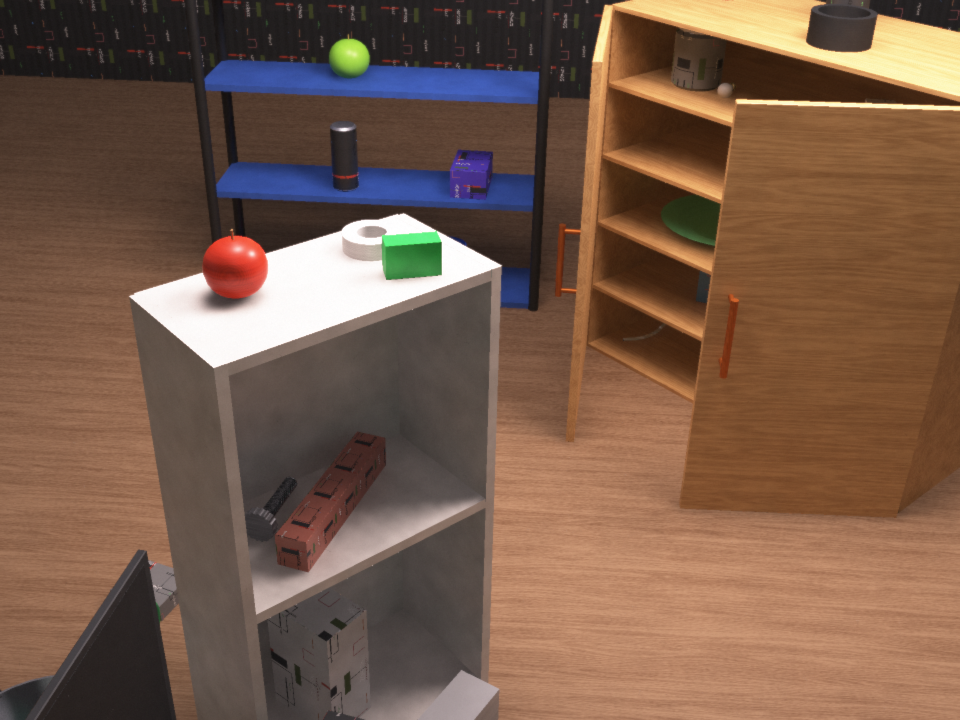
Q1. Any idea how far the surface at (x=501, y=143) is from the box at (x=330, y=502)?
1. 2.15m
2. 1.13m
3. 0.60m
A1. 1.

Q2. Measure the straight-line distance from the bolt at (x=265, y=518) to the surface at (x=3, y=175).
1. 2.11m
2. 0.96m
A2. 1.

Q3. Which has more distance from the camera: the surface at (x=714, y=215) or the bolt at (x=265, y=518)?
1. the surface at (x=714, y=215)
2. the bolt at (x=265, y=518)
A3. 1.

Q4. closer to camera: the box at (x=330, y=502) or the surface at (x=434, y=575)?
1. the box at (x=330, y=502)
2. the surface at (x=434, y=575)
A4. 1.

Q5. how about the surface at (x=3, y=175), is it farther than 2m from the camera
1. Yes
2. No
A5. 1.

